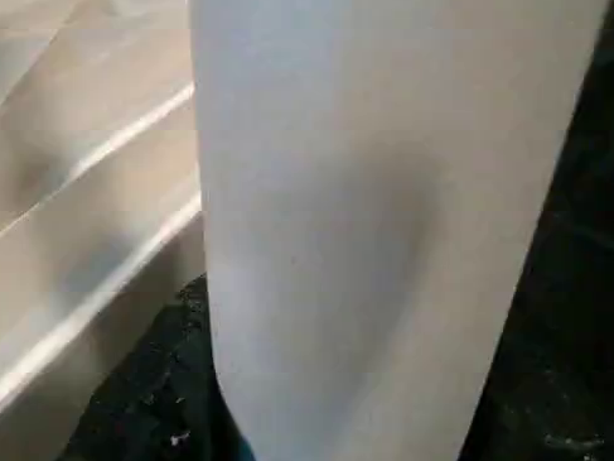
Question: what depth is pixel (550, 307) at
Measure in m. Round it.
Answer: 0.19 m.

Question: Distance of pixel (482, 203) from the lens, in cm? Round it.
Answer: Its depth is about 5 cm.

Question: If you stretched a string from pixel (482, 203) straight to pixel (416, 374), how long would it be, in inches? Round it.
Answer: approx 1 in

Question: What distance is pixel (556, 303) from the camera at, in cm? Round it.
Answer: Roughly 20 cm from the viewpoint.

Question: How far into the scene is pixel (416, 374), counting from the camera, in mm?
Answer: 60 mm or so.

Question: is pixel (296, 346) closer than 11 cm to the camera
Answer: Yes

